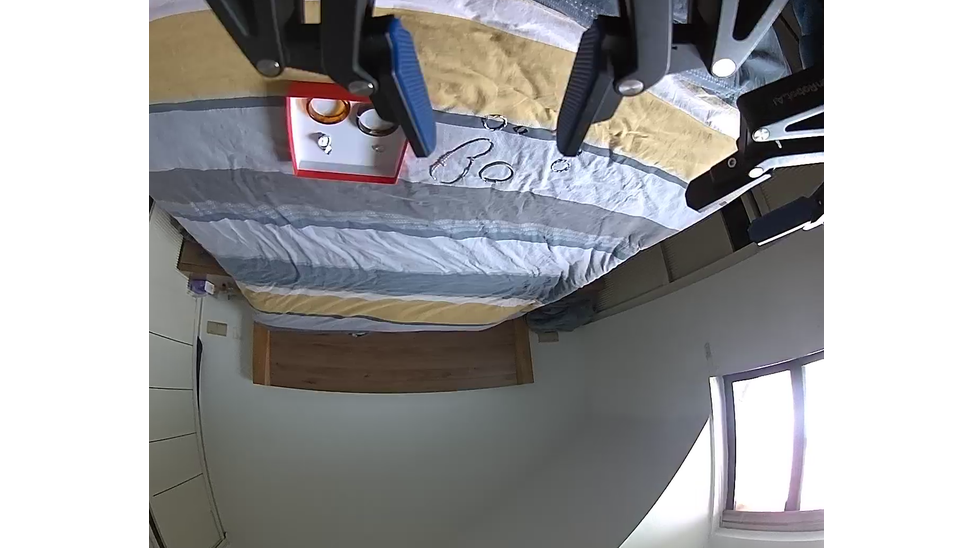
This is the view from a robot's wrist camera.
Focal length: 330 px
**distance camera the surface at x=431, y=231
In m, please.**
0.89 m

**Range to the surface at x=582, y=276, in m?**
1.37 m

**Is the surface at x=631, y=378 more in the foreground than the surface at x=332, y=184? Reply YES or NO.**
NO

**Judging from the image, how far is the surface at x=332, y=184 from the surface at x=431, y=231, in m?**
0.33 m

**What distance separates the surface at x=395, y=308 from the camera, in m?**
1.62 m

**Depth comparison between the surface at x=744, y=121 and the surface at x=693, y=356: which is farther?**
the surface at x=693, y=356

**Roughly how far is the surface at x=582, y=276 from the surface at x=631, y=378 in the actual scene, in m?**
1.00 m

